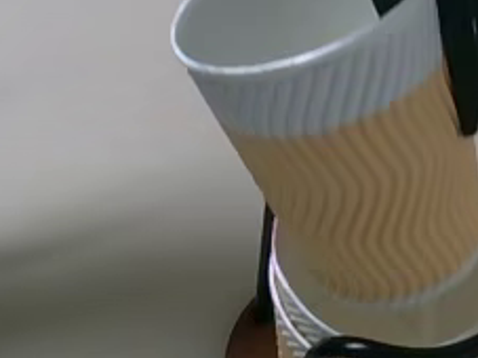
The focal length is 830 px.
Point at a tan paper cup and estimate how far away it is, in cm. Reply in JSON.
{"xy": [329, 93], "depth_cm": 17.0}
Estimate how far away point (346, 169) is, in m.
0.19
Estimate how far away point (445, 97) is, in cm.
18.8
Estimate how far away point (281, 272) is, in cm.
24.2
